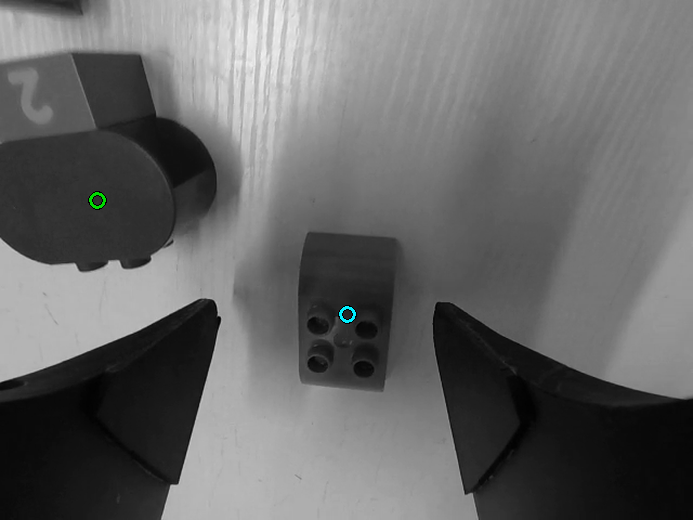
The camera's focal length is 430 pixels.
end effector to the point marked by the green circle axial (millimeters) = 9
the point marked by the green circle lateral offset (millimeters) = 64 left
